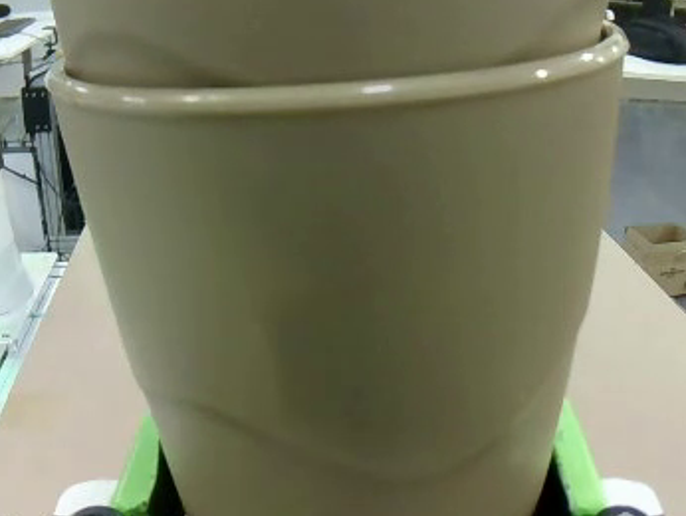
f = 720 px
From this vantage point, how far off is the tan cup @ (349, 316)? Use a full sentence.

The distance between the camera and the tan cup @ (349, 316) comes out to 0.074 m.

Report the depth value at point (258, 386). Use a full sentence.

Seen from the camera, point (258, 386) lies at a depth of 0.081 m.

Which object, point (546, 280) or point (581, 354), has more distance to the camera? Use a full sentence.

Depth comparison of point (546, 280) and point (581, 354): the farther is point (581, 354).

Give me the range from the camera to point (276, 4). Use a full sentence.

From the viewpoint of this photo, point (276, 4) is 0.060 m away.

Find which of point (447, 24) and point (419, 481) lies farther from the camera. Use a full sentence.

Of point (447, 24) and point (419, 481), the more distant from the viewpoint is point (419, 481).

